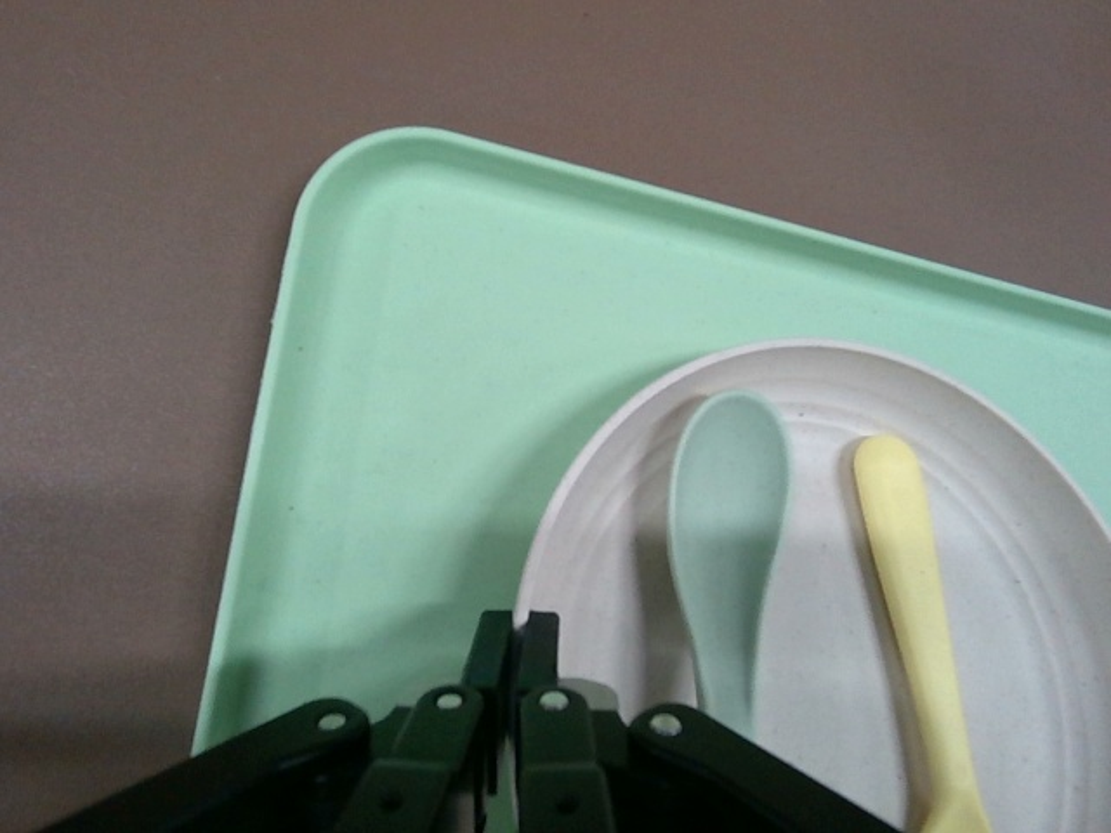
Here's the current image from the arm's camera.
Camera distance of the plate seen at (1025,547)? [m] around 0.199 meters
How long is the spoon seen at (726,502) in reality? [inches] around 3.2 inches
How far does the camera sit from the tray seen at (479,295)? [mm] around 187 millimeters
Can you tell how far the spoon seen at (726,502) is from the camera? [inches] around 7.1 inches
